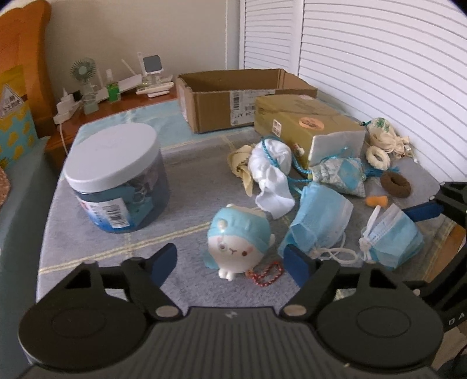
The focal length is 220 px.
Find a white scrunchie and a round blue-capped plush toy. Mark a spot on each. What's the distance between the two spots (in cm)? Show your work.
White scrunchie: pixel (373, 152), depth ≈ 27.7 cm
Round blue-capped plush toy: pixel (240, 237), depth ≈ 14.0 cm
Offset across the image ≈ 23.3 cm
Depth offset = 27.7 - 14.0 = 13.7 cm
Total distance = √(offset across the image² + depth offset²) = √(23.3² + 13.7²) = 27.0 cm
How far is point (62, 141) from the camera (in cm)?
48.0
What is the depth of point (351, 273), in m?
0.081
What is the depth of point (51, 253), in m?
0.166
